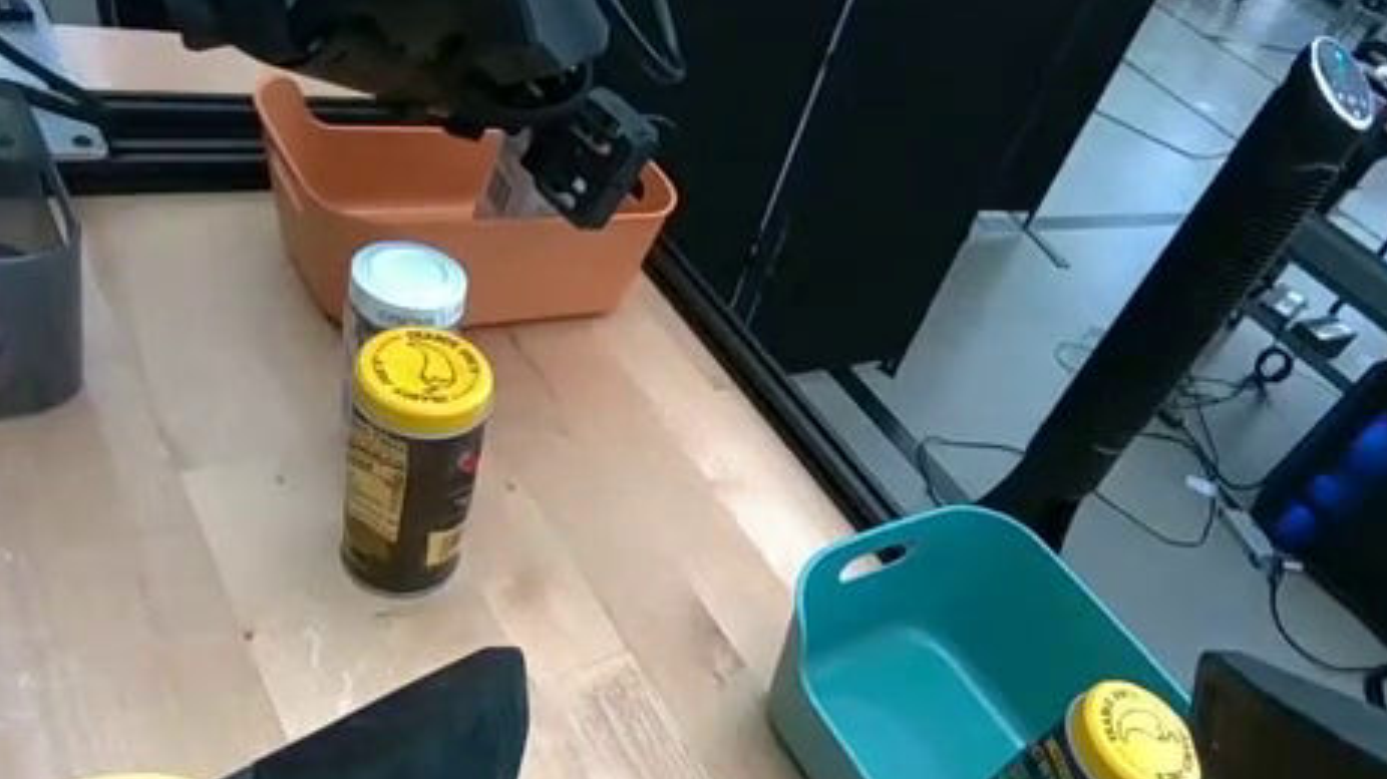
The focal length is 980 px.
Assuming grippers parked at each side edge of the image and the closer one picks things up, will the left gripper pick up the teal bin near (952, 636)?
No.
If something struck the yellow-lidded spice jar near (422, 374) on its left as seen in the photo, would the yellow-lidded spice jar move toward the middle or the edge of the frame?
The middle.
